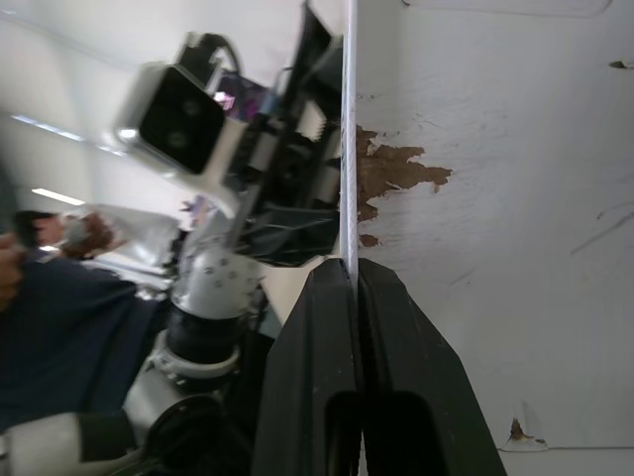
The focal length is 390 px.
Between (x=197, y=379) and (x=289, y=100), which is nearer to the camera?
(x=289, y=100)

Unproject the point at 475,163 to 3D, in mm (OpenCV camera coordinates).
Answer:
(53, -24, 127)

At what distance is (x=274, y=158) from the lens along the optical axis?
7.30 inches

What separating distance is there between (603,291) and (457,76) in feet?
0.27

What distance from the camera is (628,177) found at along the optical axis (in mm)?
128

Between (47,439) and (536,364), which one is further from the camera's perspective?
(47,439)

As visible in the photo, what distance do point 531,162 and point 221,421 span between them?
289 mm

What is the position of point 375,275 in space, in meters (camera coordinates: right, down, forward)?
(0.013, 0.008, 0.081)

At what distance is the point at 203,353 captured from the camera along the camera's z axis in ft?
0.96

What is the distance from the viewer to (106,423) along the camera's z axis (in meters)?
0.29

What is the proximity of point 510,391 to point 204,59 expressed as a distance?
0.19 m

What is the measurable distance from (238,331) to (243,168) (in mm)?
155

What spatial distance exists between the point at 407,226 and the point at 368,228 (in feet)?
0.04

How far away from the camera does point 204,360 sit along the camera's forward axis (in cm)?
29.4

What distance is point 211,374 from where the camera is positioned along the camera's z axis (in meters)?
0.30

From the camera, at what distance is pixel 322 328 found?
0.220 feet

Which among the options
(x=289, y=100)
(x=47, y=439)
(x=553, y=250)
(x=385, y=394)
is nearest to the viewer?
(x=385, y=394)

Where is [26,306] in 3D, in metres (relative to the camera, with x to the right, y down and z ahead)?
(-0.684, 0.166, 0.926)

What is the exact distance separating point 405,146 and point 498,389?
0.252ft

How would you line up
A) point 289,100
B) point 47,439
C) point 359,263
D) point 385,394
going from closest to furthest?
point 385,394 < point 359,263 < point 289,100 < point 47,439

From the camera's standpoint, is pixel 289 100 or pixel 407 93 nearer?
pixel 407 93

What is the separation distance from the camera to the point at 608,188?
0.13 m

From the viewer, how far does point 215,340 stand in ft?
0.95
